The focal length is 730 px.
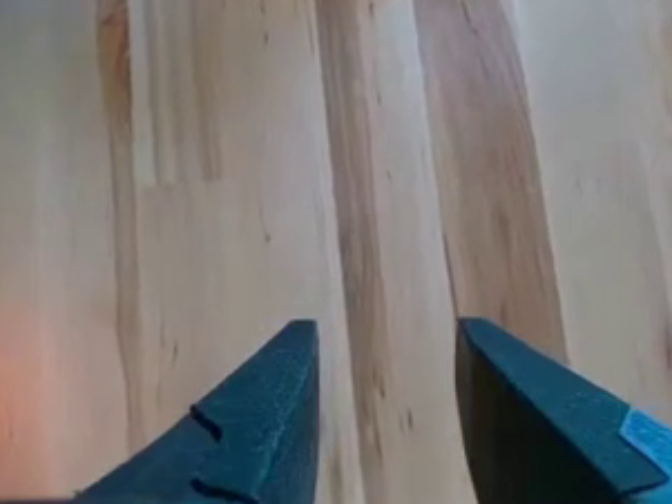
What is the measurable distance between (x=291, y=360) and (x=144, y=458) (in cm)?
2.7

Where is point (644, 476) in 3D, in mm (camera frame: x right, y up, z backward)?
(26, -19, -63)

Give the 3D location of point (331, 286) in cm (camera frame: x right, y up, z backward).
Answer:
(-0.2, -1.4, -30.8)

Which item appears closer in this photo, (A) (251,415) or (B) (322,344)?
(A) (251,415)

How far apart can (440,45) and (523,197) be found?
7.8 cm

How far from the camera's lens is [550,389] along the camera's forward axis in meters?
0.081

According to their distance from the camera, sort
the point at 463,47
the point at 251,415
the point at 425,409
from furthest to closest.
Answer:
the point at 463,47, the point at 425,409, the point at 251,415

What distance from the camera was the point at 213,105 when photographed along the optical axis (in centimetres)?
32.4

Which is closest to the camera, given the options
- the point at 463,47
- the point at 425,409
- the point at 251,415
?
the point at 251,415

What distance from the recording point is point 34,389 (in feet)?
1.016

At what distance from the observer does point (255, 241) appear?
31.3 centimetres

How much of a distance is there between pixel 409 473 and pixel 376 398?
33 mm

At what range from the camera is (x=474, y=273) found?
30.5 cm

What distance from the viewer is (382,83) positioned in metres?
0.320

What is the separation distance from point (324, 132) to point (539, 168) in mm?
94

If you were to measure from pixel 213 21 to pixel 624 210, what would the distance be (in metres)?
0.201

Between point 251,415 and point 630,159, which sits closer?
point 251,415

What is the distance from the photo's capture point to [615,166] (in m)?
0.308

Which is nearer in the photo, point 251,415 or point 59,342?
point 251,415

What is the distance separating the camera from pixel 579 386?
8.2 cm

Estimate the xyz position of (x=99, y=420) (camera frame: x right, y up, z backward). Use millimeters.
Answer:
(-100, -71, -306)

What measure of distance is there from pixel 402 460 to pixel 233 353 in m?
0.082

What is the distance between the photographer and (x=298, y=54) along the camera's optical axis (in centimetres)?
32.5
